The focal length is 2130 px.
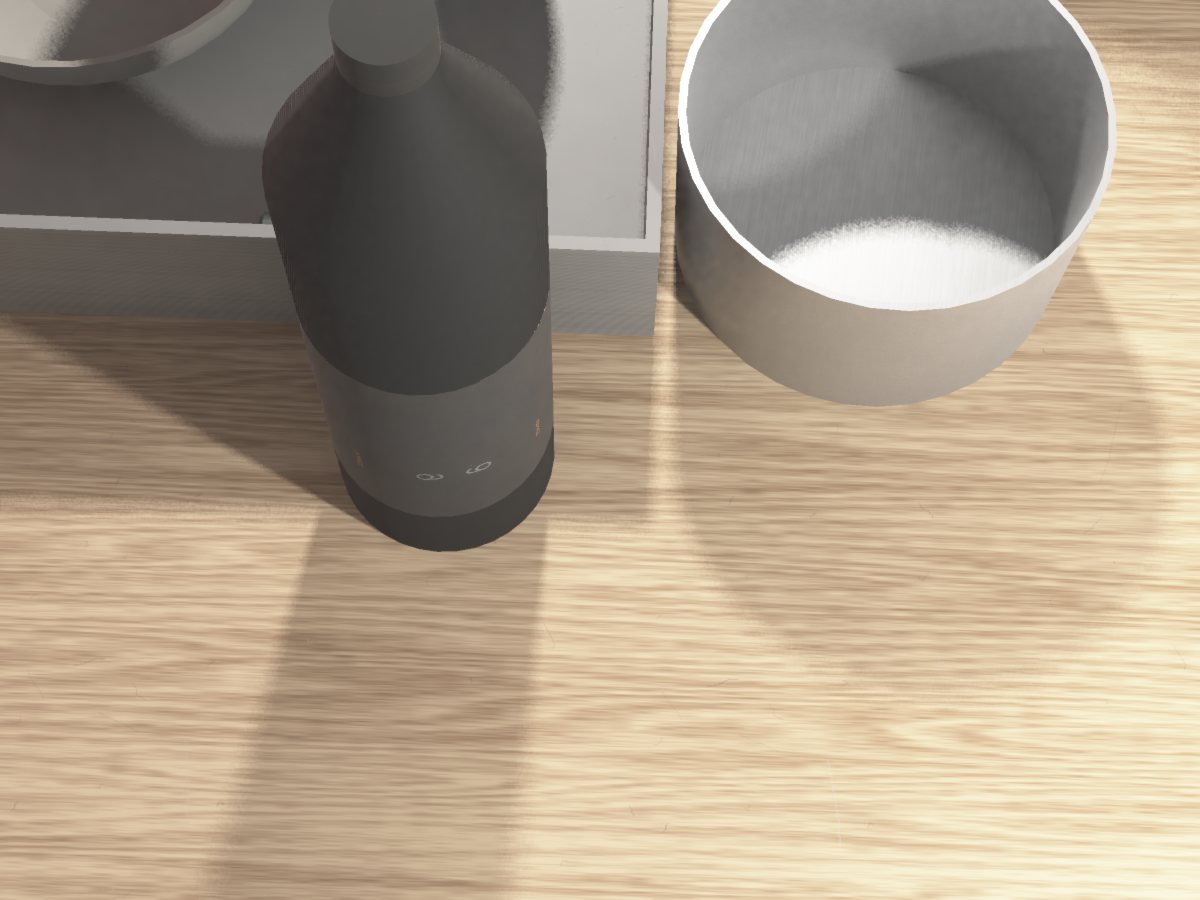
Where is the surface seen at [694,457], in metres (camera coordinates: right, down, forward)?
(0.039, 0.003, 0.874)

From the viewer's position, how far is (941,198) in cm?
91.7

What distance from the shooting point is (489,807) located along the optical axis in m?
0.818

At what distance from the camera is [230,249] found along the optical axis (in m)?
0.837

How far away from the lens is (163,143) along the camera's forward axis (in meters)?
0.925

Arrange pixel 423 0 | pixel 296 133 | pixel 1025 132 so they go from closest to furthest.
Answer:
pixel 423 0
pixel 296 133
pixel 1025 132

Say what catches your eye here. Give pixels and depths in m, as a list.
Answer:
- pot (885, 185): 0.919 m

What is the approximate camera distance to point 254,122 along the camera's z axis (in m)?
0.929

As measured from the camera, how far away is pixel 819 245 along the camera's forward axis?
907mm

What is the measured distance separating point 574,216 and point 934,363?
0.562 feet

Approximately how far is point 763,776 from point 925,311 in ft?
0.620

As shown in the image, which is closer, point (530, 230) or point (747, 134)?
point (530, 230)

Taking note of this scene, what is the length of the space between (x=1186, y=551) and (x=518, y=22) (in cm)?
36.9

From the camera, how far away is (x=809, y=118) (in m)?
0.931

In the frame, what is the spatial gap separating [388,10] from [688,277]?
32.3cm

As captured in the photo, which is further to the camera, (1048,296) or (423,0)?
(1048,296)

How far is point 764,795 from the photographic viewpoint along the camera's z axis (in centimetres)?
82.0

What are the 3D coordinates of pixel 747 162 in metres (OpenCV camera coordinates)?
(0.064, -0.124, 0.922)
